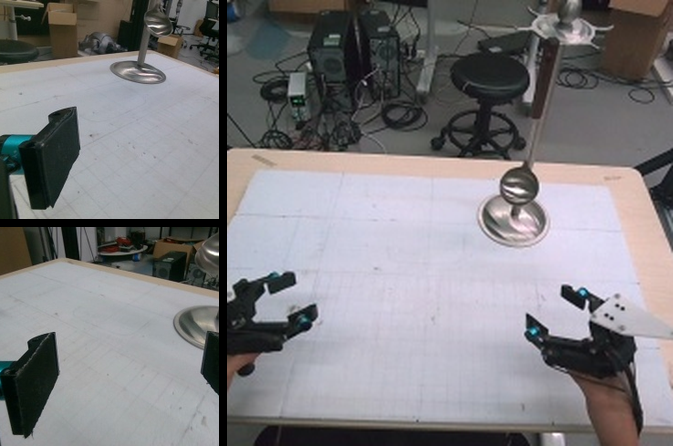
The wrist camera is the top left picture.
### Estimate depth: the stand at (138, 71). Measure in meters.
The depth is 0.490 meters.

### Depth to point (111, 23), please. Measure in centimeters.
Somewhere near 313.4 centimeters.

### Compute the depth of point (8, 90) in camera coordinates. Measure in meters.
Roughly 0.346 meters.

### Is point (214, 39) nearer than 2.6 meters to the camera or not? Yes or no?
no

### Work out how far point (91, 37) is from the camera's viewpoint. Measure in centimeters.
About 256.9 centimeters.

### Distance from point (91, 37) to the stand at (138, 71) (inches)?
88.8 inches

